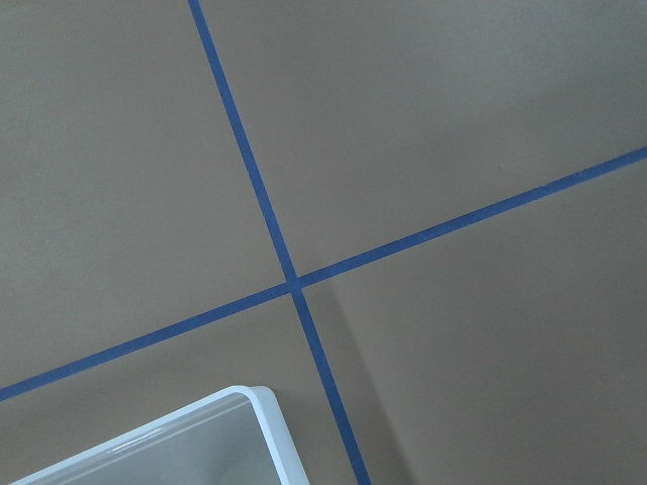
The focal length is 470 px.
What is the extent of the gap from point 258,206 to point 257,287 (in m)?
0.07

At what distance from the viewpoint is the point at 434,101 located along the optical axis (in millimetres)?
433

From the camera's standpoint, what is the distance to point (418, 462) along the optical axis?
377 mm

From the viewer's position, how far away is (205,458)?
0.38 metres

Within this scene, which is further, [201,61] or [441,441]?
[201,61]

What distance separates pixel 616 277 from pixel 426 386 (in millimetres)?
185

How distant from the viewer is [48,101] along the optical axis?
454 mm

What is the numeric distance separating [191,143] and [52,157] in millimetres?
134

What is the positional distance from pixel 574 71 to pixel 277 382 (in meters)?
0.39

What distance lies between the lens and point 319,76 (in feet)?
1.45

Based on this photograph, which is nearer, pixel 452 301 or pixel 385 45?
pixel 452 301

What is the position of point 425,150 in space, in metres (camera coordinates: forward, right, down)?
(0.425, 0.091, -0.086)

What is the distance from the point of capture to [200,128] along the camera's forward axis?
44.0cm

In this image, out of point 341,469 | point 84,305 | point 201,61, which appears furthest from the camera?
point 201,61

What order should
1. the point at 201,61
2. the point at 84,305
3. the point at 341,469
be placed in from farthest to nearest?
the point at 201,61 → the point at 84,305 → the point at 341,469

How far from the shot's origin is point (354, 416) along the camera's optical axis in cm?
38.6

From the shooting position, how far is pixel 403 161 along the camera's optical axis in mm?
424

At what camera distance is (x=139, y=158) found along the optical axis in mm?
438

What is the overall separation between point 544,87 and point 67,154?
44.8 centimetres

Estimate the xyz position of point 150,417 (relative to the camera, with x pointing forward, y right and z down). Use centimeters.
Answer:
(39.4, -14.6, 14.5)

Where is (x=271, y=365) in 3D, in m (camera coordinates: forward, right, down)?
(0.397, -0.044, 0.101)

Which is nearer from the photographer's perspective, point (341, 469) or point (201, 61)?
point (341, 469)

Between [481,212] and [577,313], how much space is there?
0.376 feet
